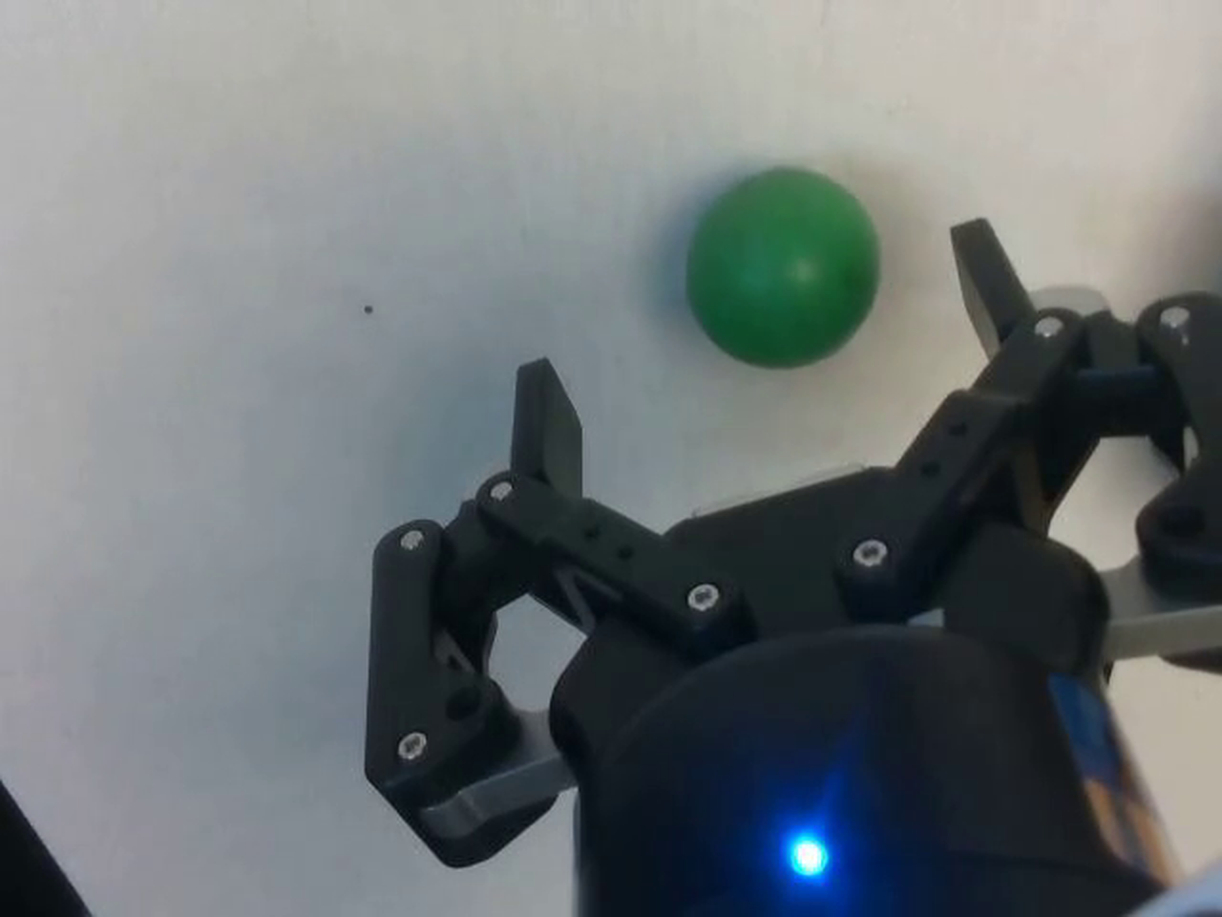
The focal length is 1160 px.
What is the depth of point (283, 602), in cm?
37.0
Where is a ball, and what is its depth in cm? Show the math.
Position in the image: (783, 264)
Edges: (782, 167), (782, 367)
Size in pixels = 367 − 167 = 200 px
True size ≈ 4.3 cm
Distance = focal length × true size ÷ size in pixels = 1160 × 4.3 ÷ 200 = 24.9 cm
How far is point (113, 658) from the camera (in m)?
0.390
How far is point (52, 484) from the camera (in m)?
0.342
